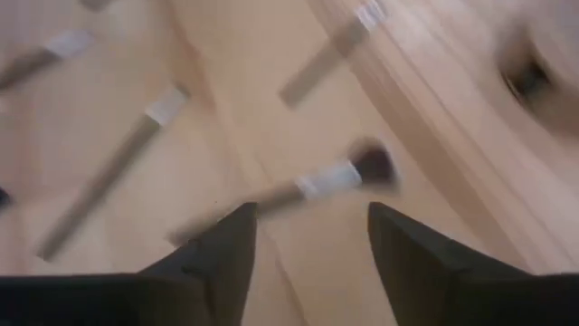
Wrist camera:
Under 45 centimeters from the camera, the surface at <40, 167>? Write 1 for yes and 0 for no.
1
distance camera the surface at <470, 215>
~19.6 centimeters
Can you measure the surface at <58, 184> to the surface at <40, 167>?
~2.0 centimeters
